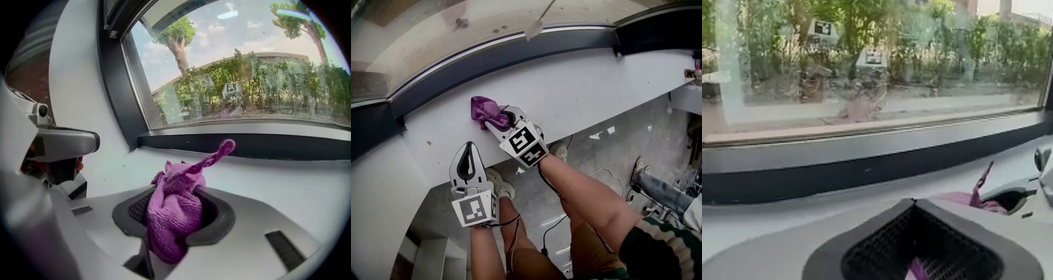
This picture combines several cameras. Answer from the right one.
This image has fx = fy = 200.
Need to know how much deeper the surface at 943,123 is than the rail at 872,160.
0.100 m
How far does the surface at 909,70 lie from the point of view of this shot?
0.337 m
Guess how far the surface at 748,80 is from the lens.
0.276 m
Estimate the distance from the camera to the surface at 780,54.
0.272 m
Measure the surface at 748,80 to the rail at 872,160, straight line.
0.224 m
